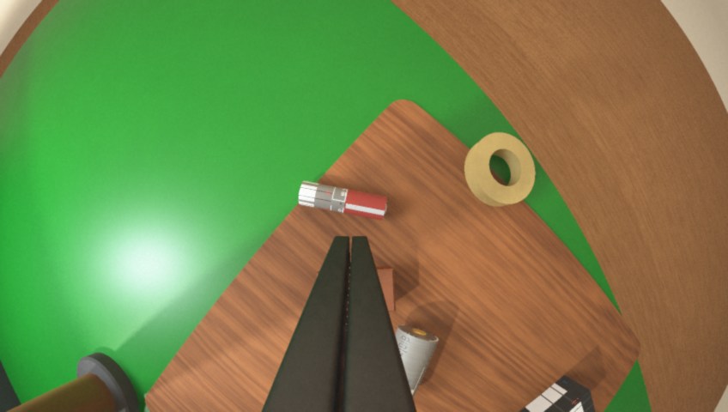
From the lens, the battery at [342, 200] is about 21.4 centimeters away.
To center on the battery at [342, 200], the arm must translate left.
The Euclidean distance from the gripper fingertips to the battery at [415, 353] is 12.7 centimeters.
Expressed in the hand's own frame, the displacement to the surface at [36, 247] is 43.5 centimeters to the left, 7.8 centimeters down and 8.2 centimeters forward.
